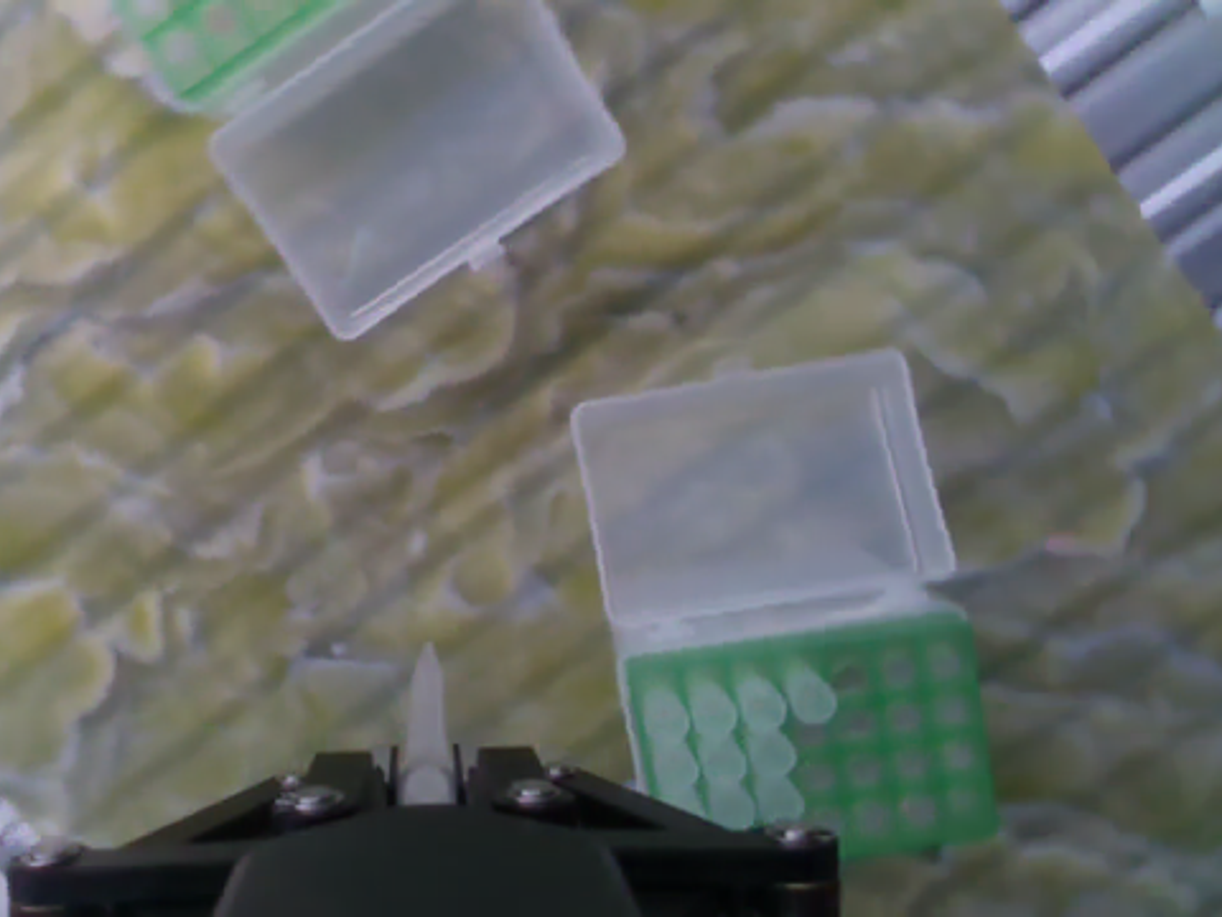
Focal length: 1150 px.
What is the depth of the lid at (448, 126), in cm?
52.5
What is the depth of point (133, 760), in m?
0.589
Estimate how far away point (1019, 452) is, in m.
0.531
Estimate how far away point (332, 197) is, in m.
0.536
